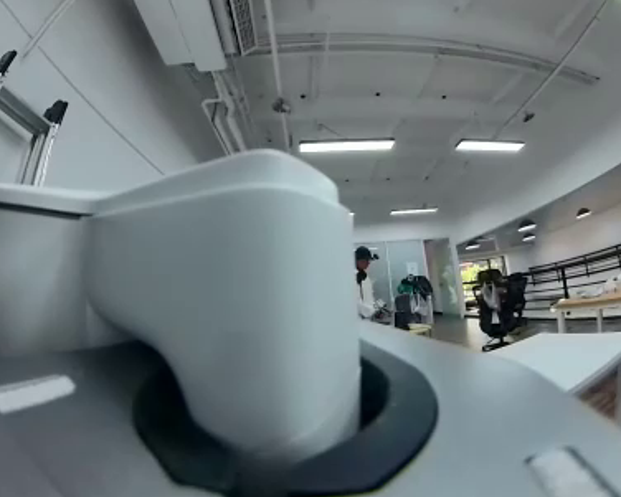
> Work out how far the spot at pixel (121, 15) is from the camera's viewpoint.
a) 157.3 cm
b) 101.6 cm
b)
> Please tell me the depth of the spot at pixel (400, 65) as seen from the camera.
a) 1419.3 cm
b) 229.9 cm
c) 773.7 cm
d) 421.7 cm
b)
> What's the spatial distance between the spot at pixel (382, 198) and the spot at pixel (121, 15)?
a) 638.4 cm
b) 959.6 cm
a)
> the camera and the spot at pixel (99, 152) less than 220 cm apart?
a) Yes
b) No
a)
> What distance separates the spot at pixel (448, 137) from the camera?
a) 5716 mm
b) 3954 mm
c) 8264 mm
b)
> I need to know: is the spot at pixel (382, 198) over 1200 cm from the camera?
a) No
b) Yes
a)
